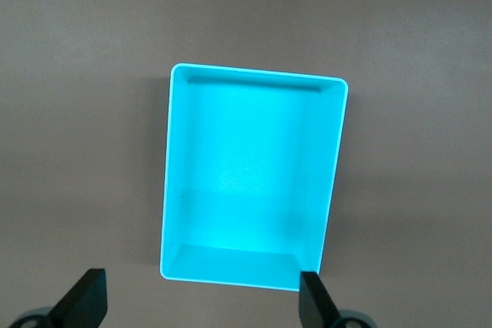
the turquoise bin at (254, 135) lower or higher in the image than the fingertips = higher
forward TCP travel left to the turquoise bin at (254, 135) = 16 in
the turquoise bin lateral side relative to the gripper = right
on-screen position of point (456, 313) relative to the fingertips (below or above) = below
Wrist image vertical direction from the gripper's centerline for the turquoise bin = up
